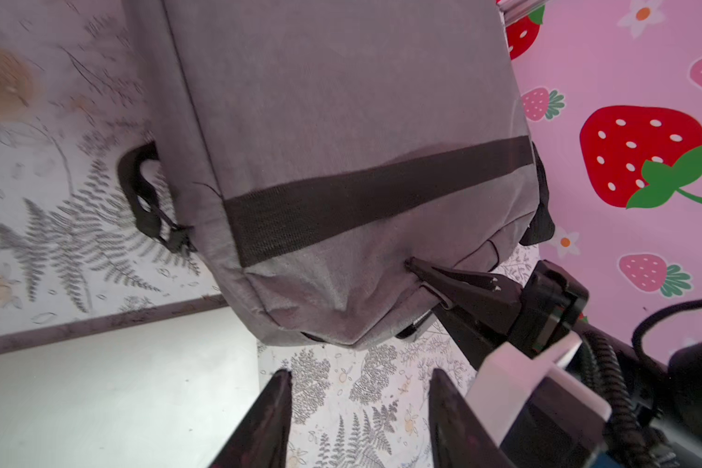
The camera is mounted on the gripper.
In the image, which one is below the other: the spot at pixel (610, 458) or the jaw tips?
the spot at pixel (610, 458)
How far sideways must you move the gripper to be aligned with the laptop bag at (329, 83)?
left 1.0 inches
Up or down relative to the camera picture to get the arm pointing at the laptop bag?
up
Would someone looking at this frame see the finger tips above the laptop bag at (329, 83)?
no
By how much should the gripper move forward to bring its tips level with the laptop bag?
6.6 inches
